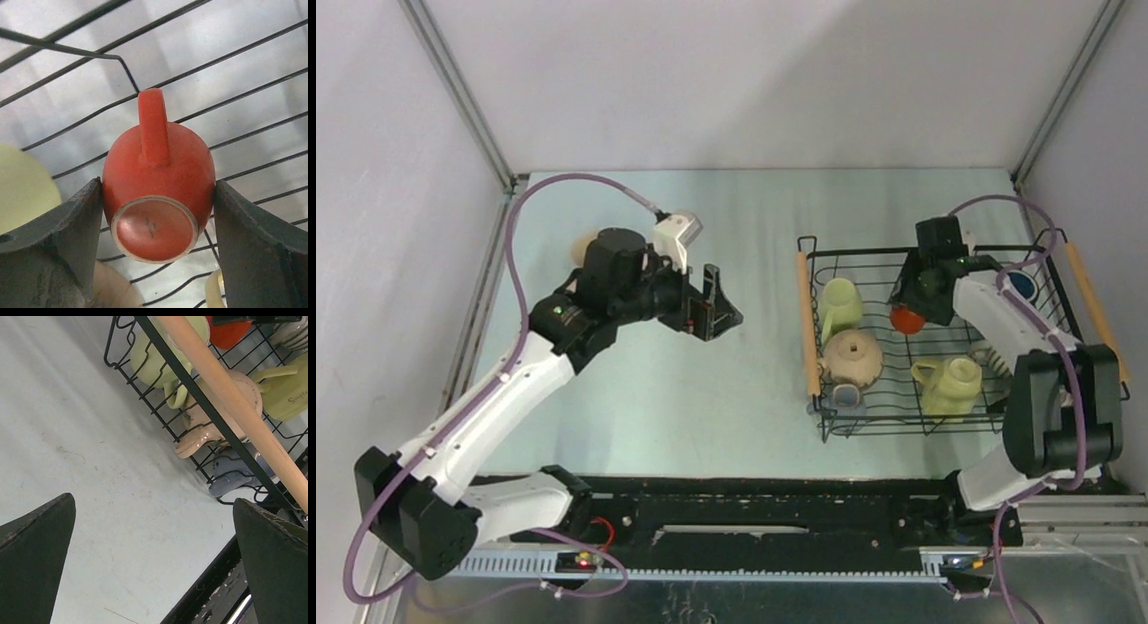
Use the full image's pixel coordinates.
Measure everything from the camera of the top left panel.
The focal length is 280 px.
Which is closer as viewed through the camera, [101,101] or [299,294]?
[299,294]

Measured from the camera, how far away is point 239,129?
20.1 centimetres

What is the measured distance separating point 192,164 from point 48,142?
0.145 meters

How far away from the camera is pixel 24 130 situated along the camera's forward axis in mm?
228

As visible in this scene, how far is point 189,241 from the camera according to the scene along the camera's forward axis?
0.126m

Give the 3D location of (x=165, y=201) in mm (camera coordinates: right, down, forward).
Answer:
(5, 20, 119)

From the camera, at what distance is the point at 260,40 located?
0.180 metres

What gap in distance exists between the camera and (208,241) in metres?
0.225

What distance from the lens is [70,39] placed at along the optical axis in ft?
0.648

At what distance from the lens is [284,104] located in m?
0.189

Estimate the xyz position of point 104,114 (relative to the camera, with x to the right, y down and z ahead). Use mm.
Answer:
(-37, -30, 213)

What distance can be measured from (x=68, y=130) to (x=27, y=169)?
0.171 ft

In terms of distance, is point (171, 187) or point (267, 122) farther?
point (267, 122)

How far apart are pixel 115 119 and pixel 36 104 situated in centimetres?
6.4

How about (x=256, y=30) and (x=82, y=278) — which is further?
(x=256, y=30)

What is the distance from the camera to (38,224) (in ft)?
0.290

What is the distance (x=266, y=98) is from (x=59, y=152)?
16.6 cm
